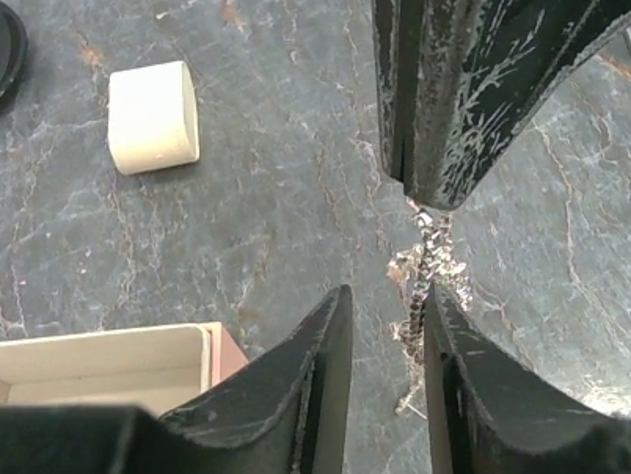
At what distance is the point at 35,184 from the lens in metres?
0.394

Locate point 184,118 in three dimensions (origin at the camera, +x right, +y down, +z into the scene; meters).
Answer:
(-0.075, -0.069, 0.367)

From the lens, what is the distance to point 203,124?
0.401 meters

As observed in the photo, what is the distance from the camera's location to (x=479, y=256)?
33.1cm

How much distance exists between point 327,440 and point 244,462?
0.052 m

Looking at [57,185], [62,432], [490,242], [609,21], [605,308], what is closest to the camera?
[62,432]

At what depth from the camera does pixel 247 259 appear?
0.350 metres

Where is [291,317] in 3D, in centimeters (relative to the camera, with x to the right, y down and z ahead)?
(-1.2, 4.2, 32.9)

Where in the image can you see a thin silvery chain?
[423, 272]

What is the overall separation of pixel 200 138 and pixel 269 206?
0.229 feet

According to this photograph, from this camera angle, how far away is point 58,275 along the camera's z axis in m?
0.360

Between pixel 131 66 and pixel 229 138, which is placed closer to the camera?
pixel 229 138

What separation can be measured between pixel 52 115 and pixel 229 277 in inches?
6.94

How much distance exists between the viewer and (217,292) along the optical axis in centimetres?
34.2

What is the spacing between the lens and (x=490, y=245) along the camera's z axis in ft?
1.093

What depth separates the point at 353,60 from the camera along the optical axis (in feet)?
1.358

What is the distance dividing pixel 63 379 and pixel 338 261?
14.4 cm

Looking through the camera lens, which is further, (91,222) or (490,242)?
(91,222)
